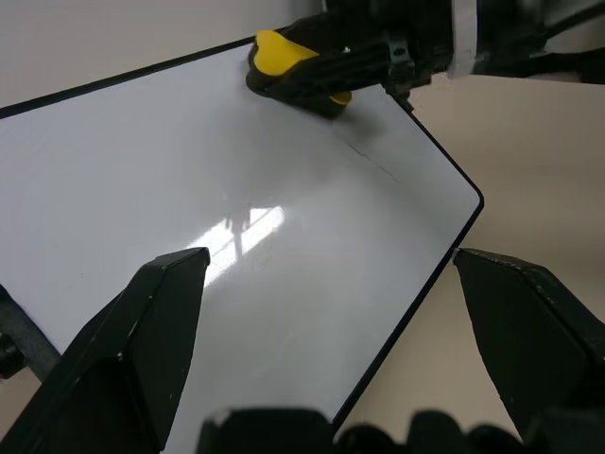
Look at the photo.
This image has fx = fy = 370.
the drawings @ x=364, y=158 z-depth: 0.256 m
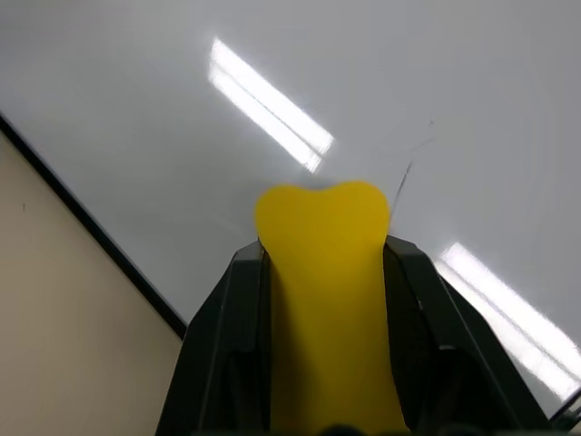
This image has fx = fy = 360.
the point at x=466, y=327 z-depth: 0.064 m
